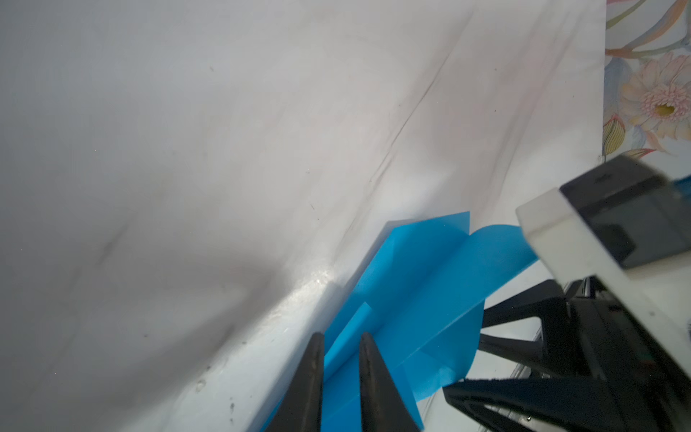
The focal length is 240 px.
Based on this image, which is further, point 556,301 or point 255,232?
point 556,301

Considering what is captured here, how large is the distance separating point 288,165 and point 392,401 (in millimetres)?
88

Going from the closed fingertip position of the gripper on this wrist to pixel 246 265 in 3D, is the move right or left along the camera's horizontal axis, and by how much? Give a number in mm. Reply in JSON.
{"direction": "left", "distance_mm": 40}

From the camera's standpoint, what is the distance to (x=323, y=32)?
113 millimetres

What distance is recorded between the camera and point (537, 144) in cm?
27.2

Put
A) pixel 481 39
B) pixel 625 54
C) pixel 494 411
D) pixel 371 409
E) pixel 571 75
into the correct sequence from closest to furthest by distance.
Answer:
pixel 371 409 → pixel 494 411 → pixel 481 39 → pixel 571 75 → pixel 625 54

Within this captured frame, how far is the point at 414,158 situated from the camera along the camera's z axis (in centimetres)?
15.6

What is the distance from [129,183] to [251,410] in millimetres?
103

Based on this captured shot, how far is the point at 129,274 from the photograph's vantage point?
3.22 inches

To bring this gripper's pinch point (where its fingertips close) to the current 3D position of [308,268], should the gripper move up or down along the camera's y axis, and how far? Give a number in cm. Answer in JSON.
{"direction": "up", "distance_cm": 2.4}

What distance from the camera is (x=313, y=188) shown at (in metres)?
0.117

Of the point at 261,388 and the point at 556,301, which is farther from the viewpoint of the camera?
the point at 556,301

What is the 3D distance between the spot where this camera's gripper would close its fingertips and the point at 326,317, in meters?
0.036

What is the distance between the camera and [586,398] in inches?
4.21

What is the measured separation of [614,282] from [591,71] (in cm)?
44.7

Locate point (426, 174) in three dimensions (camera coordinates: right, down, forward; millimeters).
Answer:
(58, -23, 165)

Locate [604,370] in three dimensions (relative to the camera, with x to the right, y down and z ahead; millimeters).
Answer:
(121, 69, 112)

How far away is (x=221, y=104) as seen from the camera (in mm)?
92

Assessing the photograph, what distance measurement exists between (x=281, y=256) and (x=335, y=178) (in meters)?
0.044

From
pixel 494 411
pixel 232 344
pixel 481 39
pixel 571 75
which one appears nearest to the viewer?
pixel 232 344

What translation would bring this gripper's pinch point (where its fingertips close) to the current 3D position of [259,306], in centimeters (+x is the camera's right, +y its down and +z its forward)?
(-3.6, -1.1, 1.4)

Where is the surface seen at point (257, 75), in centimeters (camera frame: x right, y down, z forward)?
(-3.4, -5.2, 9.9)

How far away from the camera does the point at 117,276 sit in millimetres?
80

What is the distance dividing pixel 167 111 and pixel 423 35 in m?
0.150

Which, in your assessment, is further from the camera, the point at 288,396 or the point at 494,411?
the point at 494,411

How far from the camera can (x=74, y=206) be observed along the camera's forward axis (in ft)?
0.240

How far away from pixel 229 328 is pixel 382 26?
160 millimetres
